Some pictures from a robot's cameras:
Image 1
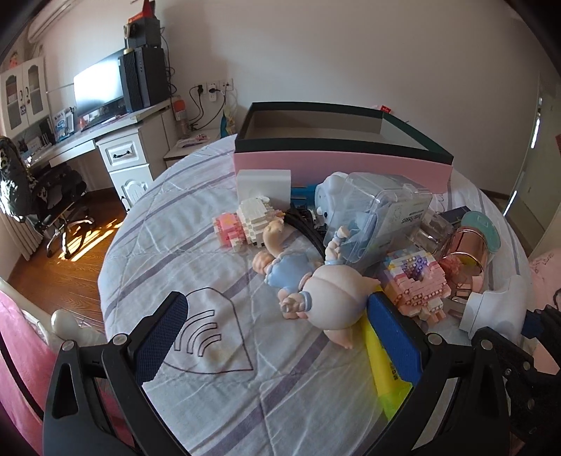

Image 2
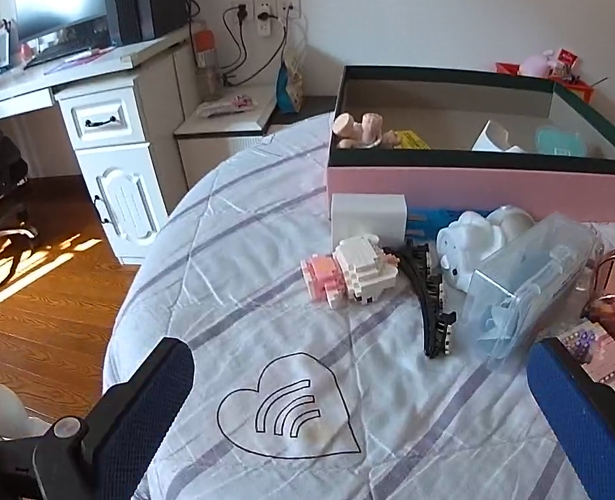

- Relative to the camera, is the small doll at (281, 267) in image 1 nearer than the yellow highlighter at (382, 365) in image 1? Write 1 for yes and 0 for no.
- 0
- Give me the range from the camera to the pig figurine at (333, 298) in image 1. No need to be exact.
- 10 cm from the camera.
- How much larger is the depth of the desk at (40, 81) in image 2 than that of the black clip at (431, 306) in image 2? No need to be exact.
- Roughly 73 cm farther from the camera.
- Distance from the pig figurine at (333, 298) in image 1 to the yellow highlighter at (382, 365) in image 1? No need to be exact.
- Just about 5 cm.
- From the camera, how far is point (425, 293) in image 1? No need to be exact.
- About 11 cm from the camera.
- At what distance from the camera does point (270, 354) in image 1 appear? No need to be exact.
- I'd say 11 cm.
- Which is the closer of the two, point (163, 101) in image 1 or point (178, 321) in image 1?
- Point (178, 321) in image 1 is the nearer one.
